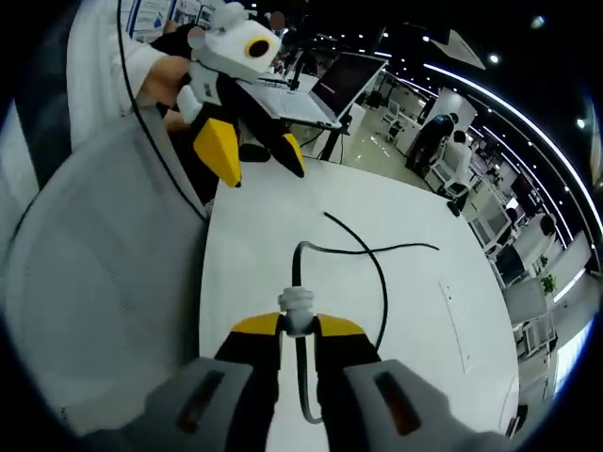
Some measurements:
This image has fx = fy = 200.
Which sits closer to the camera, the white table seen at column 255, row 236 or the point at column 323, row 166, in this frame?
The white table seen at column 255, row 236.
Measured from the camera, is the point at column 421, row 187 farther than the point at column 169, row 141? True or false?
True
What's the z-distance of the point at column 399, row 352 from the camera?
It's 29.0 centimetres away.
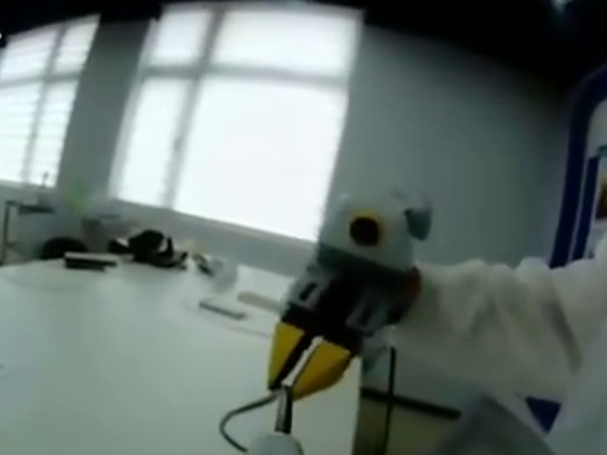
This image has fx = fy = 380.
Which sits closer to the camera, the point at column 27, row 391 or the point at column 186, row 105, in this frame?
The point at column 27, row 391.
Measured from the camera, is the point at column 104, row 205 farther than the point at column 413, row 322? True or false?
True
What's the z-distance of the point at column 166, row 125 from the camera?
It's 265.5 centimetres away.
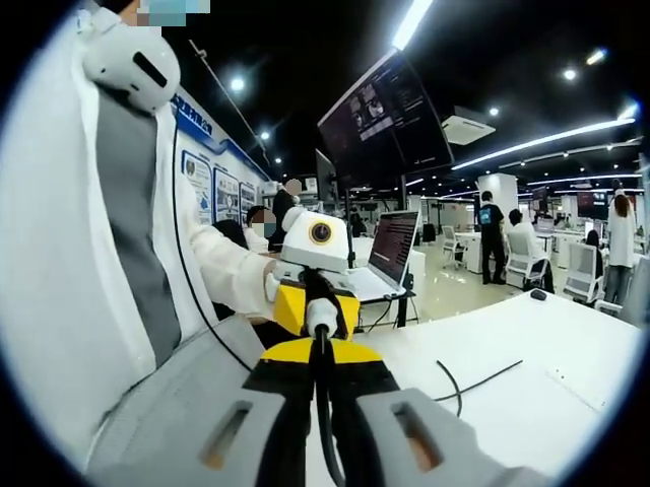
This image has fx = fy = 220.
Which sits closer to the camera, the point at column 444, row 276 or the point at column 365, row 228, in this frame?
The point at column 444, row 276.
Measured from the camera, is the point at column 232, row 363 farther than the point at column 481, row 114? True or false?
False
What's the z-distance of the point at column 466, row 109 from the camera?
It's 218.1 centimetres away.
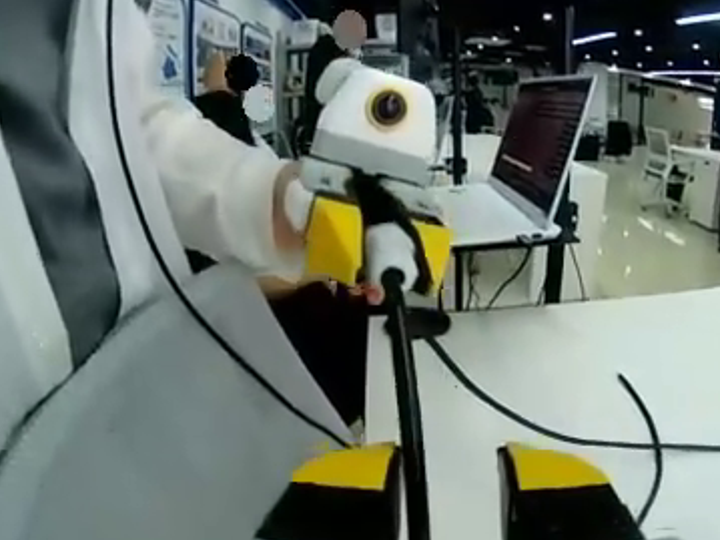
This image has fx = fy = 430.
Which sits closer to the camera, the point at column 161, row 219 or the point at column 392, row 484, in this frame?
The point at column 392, row 484.
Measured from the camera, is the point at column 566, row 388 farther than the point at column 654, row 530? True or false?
True
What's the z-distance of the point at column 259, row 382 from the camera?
It's 34.4 centimetres away.
